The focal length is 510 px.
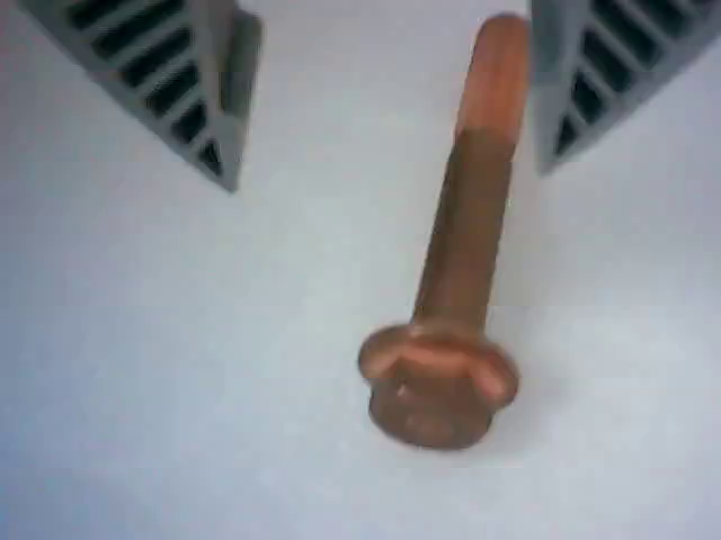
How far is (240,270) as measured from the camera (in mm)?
167

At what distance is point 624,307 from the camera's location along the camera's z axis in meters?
0.20

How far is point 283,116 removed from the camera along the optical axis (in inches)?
5.78

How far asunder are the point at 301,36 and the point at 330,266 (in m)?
0.07

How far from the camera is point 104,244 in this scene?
0.16 meters

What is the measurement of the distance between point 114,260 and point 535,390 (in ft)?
0.55

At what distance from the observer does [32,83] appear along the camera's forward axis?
133 mm

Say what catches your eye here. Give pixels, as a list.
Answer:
- copper bolt [451, 293]

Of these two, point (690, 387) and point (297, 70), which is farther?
point (690, 387)

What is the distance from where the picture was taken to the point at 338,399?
19.9 centimetres

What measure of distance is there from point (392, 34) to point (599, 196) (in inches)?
3.49

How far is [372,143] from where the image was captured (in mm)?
154

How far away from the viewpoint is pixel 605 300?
19.4cm

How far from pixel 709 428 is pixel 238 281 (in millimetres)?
222

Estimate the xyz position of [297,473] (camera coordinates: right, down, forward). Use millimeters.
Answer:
(-21, 87, 214)

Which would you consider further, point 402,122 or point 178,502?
point 178,502

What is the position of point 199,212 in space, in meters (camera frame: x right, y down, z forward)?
(-0.045, -0.016, 0.156)
